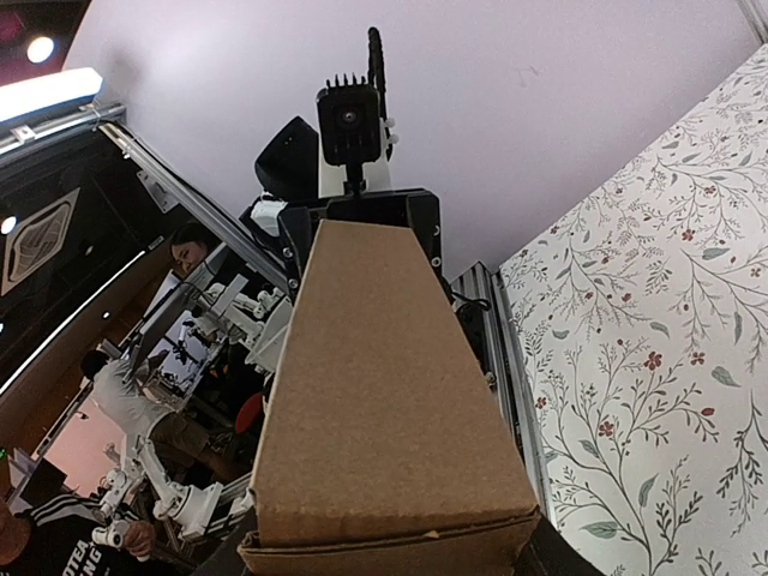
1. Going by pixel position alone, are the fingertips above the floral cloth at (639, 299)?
No.
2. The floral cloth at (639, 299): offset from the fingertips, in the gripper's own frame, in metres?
The gripper should go 0.27 m to the right, 0.09 m down and 0.28 m forward.
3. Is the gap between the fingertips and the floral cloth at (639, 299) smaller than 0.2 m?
no
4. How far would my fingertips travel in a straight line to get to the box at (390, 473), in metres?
I'd put it at 0.03 m.
